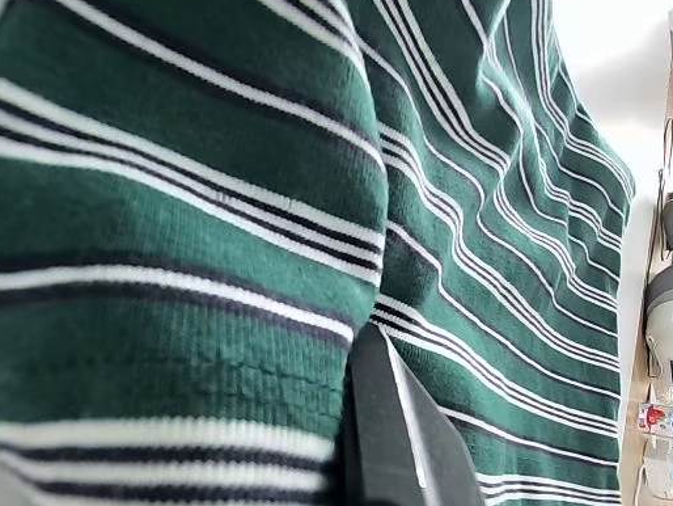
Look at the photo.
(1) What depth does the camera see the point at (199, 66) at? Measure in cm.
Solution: Estimated at 7cm.
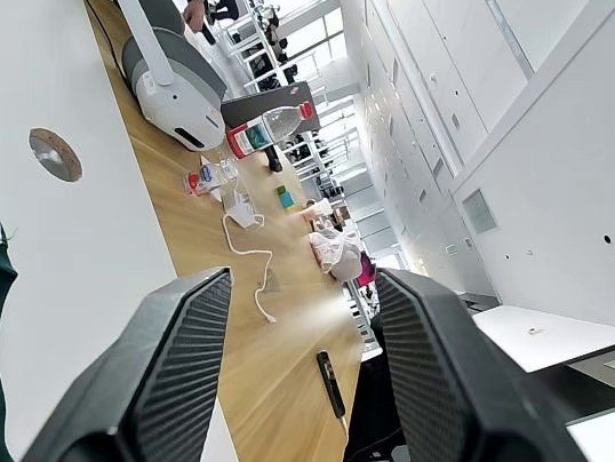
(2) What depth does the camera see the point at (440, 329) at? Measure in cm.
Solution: Estimated at 6cm.
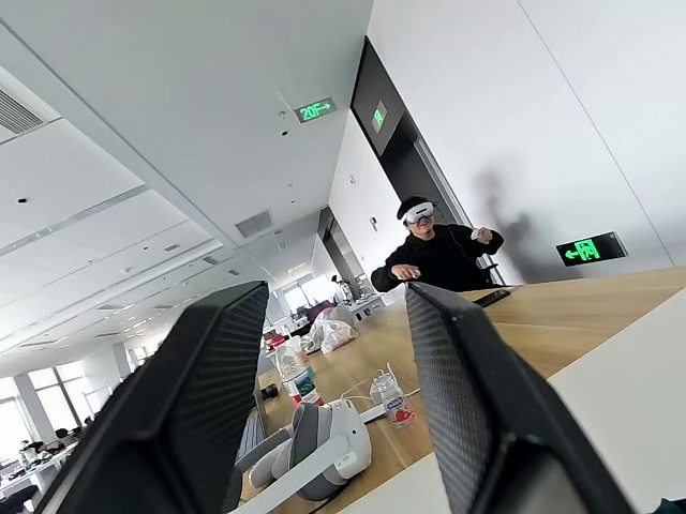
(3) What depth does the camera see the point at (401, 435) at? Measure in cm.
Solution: Estimated at 54cm.
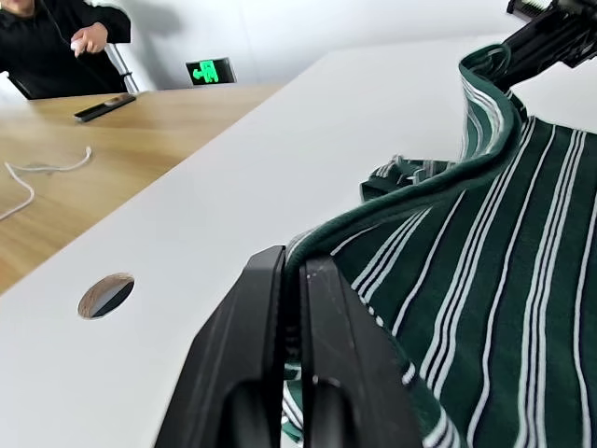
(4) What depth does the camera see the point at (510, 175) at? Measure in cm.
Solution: Estimated at 26cm.
